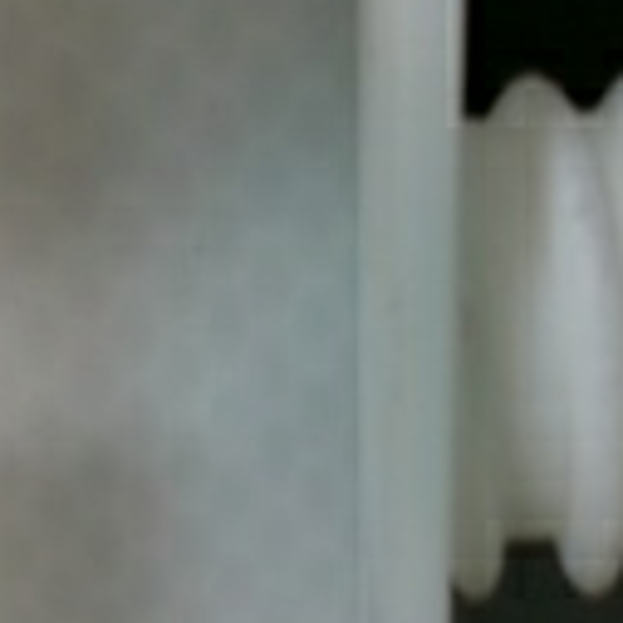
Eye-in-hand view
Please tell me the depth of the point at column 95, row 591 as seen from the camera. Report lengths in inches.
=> It's 4.0 inches away.
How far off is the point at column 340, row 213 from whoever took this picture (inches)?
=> I'd say 3.6 inches.
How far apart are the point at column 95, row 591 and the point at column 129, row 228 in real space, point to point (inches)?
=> Close to 1.1 inches.
